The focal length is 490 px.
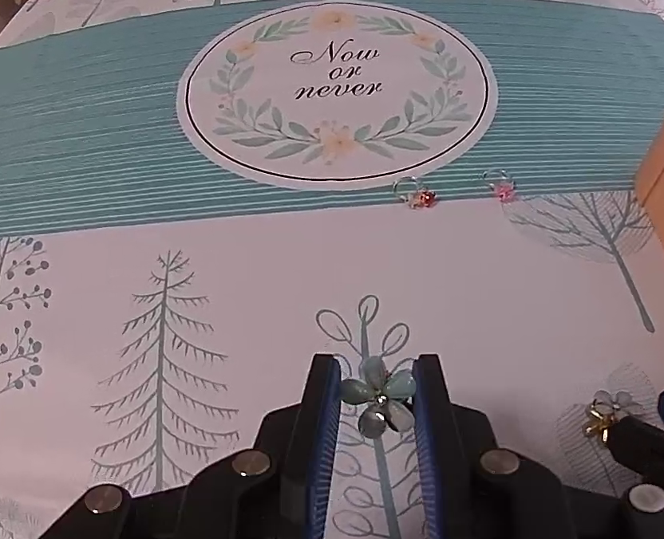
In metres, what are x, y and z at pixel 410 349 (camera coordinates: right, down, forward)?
(0.031, 0.032, 0.190)

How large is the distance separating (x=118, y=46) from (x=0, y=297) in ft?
0.713

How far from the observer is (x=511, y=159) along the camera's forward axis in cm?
24.4

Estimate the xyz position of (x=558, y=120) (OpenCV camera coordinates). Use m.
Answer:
(0.135, -0.088, 0.262)

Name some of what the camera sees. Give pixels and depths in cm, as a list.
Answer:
- blue flower (382,411): 12.9 cm

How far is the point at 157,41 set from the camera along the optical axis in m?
0.324

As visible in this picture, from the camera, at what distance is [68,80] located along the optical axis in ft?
1.002

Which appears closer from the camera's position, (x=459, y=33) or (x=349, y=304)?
(x=349, y=304)

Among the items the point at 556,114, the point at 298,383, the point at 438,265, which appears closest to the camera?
the point at 298,383

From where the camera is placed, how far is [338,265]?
0.212 meters

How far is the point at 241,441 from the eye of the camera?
0.172 meters

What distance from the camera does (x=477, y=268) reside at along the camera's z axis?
20.9 centimetres

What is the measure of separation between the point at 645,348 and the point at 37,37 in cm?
50.4

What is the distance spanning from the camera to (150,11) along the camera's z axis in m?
0.353

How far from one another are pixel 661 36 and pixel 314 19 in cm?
30.9

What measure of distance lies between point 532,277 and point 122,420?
0.602 feet

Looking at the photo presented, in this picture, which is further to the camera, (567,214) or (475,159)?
(475,159)

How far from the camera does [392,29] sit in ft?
1.041
